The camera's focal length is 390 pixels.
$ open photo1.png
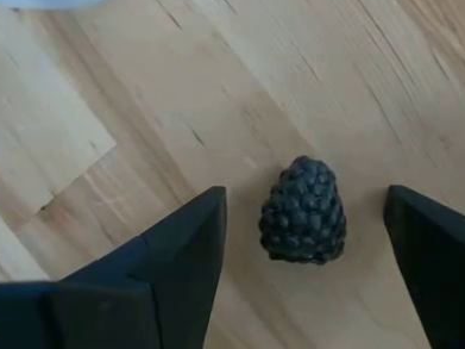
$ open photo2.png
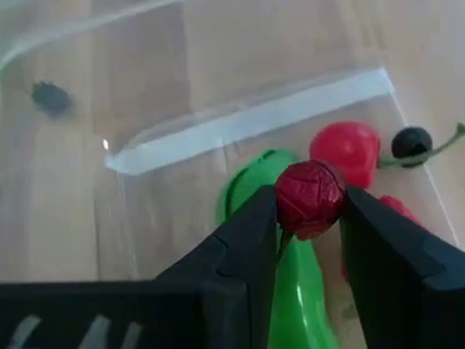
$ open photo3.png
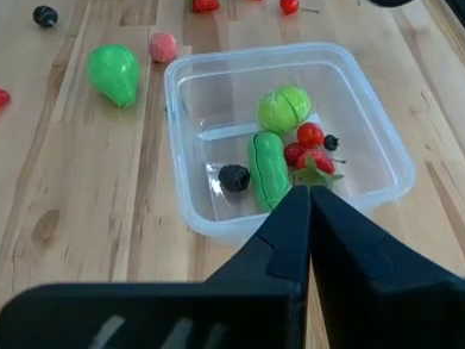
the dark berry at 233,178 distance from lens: 324 mm
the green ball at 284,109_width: 54 mm
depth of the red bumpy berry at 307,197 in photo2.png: 94 mm
